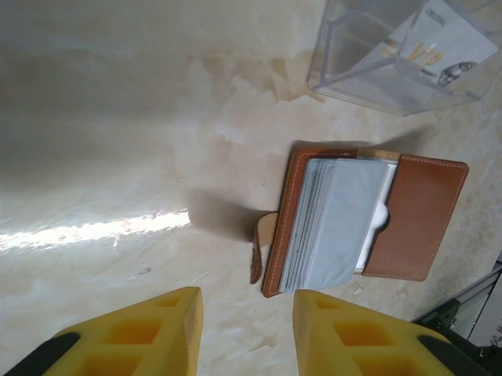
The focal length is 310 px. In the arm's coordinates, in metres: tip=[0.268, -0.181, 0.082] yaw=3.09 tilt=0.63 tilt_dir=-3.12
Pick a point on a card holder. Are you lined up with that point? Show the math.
Card holder: pixel (427, 184)
Where the gripper would land, going straight down: (161, 215)
Gap right in the picture ~ 0.195 m
Gap up in the picture ~ -0.019 m, ignoring height (the point only appears above the landing spot because of the viewpoint)
Picture right, in the arm's axes = (cos(yaw), sin(yaw)) = (cos(3.09), sin(3.09)) = (-0.999, 0.052)
Picture up, in the arm's axes = (-sin(yaw), cos(yaw)) = (-0.052, -0.999)
Move = gap right * picture right + gap up * picture up = 0.195 * (-0.999, 0.052) + (-0.019) * (-0.052, -0.999) = (-0.194, 0.029) m
New position = tip + move = (0.268, -0.181) + (-0.194, 0.029) = (0.074, -0.152) m
Distance to move = sqrt((-0.194)**2 + 0.029**2) = 0.196 m
Lined up (within 0.02 m)? 0.196 >= 0.02, so no
